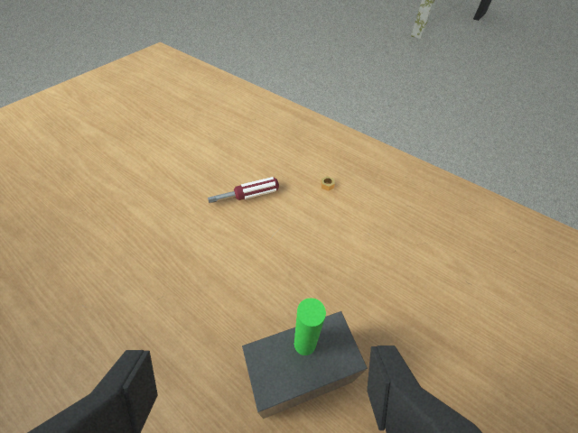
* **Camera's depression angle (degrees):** 53
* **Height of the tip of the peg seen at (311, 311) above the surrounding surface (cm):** 6
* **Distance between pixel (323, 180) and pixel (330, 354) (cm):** 22
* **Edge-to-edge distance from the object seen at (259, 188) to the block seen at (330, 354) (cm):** 18
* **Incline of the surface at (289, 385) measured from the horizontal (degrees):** 0
